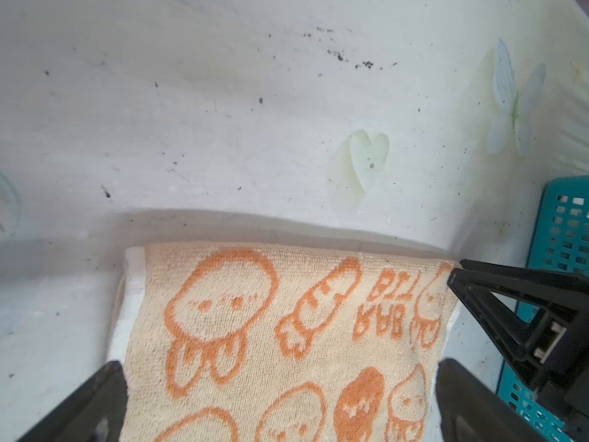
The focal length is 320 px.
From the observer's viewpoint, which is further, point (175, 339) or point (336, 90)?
point (336, 90)

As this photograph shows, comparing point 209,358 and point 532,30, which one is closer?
point 209,358

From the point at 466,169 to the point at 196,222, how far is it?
21.7cm

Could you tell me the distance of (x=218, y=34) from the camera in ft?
0.396

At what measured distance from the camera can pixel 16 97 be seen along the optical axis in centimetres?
9.1

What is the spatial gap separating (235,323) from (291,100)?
3.97 inches

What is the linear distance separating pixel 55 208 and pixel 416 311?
8.85 inches

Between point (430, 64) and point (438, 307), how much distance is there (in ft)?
0.553

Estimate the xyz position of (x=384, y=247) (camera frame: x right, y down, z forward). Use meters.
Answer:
(0.058, 0.016, 0.212)

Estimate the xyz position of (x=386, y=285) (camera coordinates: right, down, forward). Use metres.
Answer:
(0.059, 0.038, 0.209)

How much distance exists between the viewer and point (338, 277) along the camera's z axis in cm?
18.1

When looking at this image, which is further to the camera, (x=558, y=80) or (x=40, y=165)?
(x=558, y=80)

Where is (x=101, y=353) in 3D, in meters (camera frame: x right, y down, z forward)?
(-0.075, 0.047, 0.123)

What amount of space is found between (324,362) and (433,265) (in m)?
0.108

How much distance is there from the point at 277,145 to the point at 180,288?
2.86 inches

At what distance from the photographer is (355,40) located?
0.161 metres

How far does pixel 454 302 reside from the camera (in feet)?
0.893

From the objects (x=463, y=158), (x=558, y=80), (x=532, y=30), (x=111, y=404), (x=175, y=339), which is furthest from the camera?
(x=558, y=80)

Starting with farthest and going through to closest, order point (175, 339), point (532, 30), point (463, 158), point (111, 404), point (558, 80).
1. point (558, 80)
2. point (532, 30)
3. point (463, 158)
4. point (175, 339)
5. point (111, 404)

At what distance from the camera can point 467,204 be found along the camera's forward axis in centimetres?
26.5

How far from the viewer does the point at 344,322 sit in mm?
195

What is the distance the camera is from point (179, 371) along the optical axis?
13.8cm

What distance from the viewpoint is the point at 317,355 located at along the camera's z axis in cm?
18.7
